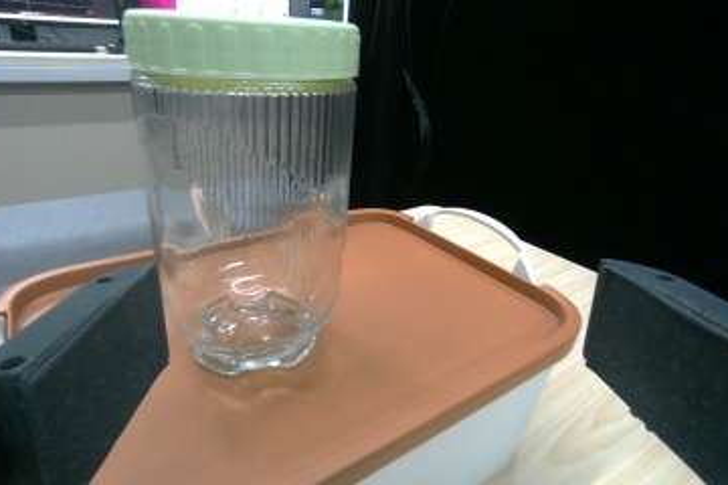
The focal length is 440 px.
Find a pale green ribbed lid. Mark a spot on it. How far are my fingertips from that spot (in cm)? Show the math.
Where the fingertips would meet: pixel (376, 271), depth ~ 11.4 cm
Pale green ribbed lid: pixel (180, 43), depth ~ 12.2 cm
Forward = object depth - fingertip depth = 12.2 - 11.4 = 0.8 cm
Right of the fingertips ~ -5.4 cm
Down from the fingertips ~ -6.3 cm
Distance = sqrt(forward**2 + right**2 + down**2) = sqrt(0.8**2 + (-5.4)**2 + (-6.3)**2) = 8.3 cm
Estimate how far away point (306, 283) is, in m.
0.169
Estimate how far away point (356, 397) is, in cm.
17.7
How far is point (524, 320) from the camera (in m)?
0.228
